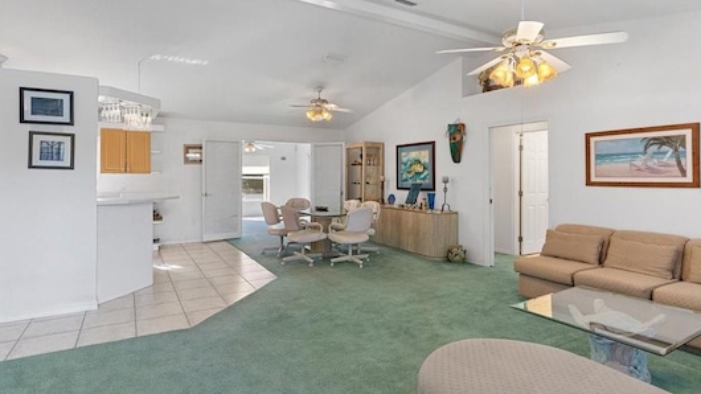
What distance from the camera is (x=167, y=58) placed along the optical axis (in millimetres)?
5041

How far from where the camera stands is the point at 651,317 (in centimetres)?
260

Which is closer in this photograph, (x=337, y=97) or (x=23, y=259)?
(x=23, y=259)

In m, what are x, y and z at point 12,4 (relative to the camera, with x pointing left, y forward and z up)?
(3.07, 3.47, 1.75)

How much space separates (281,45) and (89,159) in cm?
261

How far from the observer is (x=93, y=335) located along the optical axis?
3251mm

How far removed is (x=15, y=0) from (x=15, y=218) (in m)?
1.96

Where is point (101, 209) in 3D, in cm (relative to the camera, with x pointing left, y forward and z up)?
(258, 402, -13)

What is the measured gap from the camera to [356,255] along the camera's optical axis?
20.4 feet

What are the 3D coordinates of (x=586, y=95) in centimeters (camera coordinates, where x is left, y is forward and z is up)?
(-271, 454, 117)

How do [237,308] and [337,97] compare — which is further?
[337,97]

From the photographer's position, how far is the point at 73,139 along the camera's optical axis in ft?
12.2

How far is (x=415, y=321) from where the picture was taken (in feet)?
11.8

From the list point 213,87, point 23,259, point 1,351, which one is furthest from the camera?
point 213,87

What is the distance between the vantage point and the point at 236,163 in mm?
8062

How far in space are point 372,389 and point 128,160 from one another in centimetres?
556

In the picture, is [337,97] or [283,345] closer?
[283,345]

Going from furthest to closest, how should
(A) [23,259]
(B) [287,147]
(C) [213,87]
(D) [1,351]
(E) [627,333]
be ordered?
(B) [287,147]
(C) [213,87]
(A) [23,259]
(D) [1,351]
(E) [627,333]

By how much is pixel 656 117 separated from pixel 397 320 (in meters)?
3.30

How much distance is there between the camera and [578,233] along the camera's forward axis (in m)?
4.41

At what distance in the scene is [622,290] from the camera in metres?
3.38

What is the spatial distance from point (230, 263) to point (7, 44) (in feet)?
12.2

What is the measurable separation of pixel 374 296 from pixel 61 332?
2892 mm
